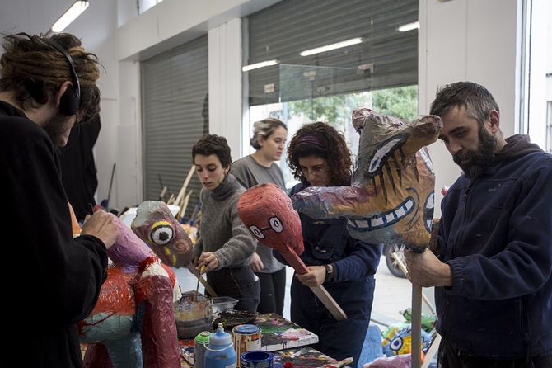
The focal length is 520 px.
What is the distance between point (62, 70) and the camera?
116cm

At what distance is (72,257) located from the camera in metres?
1.03

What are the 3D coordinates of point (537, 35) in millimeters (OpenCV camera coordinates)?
(1435, -815, 2887)

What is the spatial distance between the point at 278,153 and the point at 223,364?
6.56ft

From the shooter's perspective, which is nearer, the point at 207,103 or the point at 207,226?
the point at 207,226

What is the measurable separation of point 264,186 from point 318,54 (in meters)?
3.50

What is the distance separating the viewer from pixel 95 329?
54.1 inches

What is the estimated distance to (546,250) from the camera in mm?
1376

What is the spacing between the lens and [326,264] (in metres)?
2.00

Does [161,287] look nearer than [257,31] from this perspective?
Yes

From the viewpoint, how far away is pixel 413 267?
4.39 feet

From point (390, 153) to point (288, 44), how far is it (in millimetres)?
4207

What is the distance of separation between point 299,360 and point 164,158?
6663mm

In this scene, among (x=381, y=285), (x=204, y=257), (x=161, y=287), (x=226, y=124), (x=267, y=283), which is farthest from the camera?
(x=226, y=124)

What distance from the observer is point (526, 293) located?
1397mm

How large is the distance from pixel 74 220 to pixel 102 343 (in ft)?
1.30

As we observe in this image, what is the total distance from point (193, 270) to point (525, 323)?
134cm

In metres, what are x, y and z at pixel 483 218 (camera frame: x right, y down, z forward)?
(0.61, 0.10, 1.55)

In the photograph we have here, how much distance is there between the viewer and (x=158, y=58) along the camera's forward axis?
8149 millimetres

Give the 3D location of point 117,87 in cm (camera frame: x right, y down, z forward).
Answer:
(-275, -166, 908)

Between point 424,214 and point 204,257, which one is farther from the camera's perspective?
point 204,257

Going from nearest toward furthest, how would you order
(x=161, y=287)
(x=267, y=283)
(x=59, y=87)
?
(x=59, y=87), (x=161, y=287), (x=267, y=283)

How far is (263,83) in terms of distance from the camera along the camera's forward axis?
18.0 feet
